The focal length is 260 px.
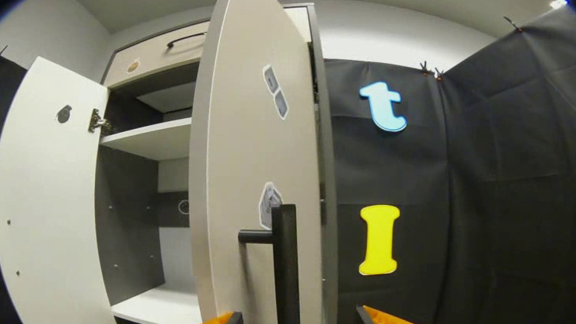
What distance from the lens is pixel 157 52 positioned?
1.645 ft

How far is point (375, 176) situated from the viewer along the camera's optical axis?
973 mm

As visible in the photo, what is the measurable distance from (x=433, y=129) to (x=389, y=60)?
50.5 cm

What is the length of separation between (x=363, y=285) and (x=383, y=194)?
43.9 centimetres

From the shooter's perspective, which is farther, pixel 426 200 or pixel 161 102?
pixel 426 200

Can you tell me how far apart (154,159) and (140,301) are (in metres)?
0.470

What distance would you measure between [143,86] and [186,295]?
0.635 metres

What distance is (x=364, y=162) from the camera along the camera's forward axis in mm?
992

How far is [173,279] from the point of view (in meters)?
0.620

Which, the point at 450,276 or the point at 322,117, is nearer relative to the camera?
the point at 322,117

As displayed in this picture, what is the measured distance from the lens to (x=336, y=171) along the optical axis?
997 mm

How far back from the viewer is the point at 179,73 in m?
0.522

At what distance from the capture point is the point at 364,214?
0.943m

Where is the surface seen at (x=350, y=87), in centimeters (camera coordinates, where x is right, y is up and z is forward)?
(28.4, 40.4, 109.7)

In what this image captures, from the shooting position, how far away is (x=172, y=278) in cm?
62.1

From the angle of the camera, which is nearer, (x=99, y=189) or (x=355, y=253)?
(x=99, y=189)

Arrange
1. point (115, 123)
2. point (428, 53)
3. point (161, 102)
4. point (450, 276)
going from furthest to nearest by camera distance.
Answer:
1. point (428, 53)
2. point (450, 276)
3. point (161, 102)
4. point (115, 123)

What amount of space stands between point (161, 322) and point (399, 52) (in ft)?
5.329

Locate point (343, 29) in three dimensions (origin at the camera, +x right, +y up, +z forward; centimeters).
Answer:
(31.4, 91.3, 126.3)

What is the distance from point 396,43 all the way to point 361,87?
0.515 metres

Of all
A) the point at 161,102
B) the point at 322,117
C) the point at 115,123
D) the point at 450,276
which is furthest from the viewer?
the point at 450,276

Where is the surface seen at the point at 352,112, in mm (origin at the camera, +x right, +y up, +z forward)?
(280, 256, 1057)

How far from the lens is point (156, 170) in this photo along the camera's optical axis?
2.327 ft
